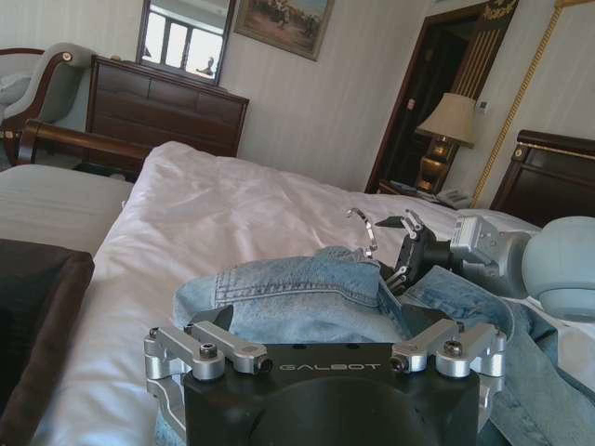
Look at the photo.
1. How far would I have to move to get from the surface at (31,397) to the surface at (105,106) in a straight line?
approx. 2.97 meters
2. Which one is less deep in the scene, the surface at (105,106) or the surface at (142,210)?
the surface at (142,210)
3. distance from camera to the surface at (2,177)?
approx. 1.20 meters
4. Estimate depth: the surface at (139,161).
approx. 1.56 meters
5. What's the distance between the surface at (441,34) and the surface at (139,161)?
approx. 3.24 meters
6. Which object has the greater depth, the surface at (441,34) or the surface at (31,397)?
the surface at (441,34)
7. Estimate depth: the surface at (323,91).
approx. 3.57 meters
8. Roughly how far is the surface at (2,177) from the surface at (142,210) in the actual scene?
approx. 0.78 meters
